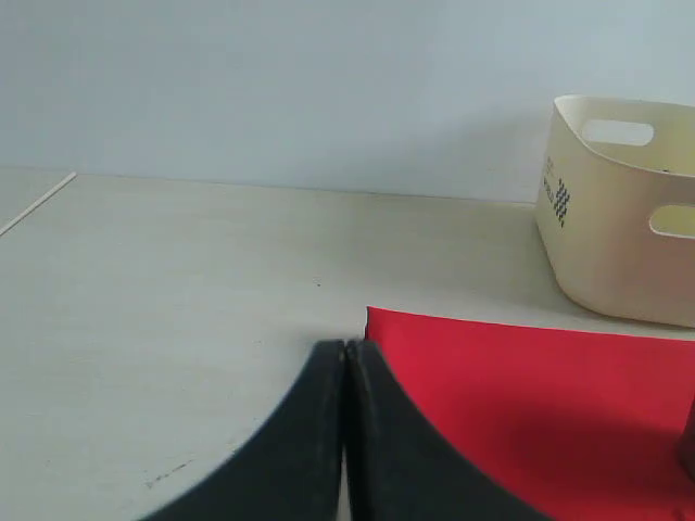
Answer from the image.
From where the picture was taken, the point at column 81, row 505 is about 30 centimeters away.
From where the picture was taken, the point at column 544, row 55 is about 60 centimeters away.
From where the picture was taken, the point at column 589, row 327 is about 46 centimeters away.
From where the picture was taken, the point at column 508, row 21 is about 59 centimeters away.
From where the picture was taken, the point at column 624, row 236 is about 43 centimeters away.
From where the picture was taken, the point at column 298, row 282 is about 50 centimeters away.
